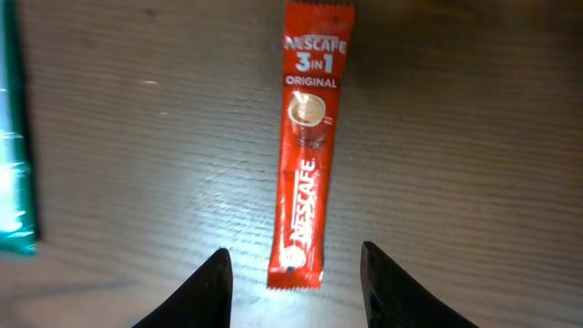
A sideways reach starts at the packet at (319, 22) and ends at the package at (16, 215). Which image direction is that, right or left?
left
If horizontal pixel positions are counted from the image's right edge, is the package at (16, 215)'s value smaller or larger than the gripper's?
larger
